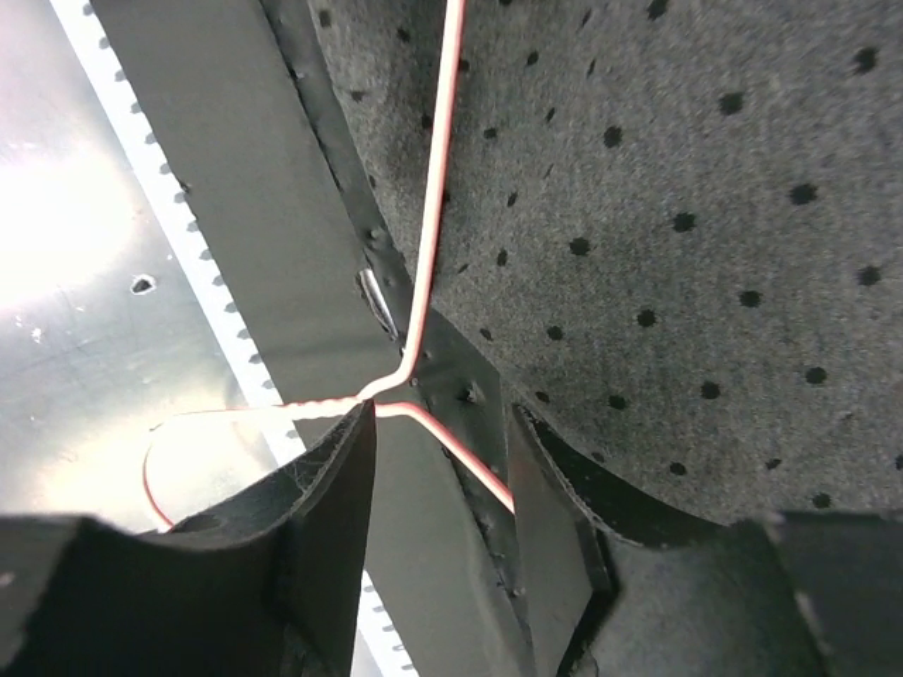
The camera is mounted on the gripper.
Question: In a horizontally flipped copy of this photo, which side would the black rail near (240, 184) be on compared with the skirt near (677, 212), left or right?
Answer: right

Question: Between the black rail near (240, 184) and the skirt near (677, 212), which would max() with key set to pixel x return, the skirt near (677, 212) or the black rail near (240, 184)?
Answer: the skirt

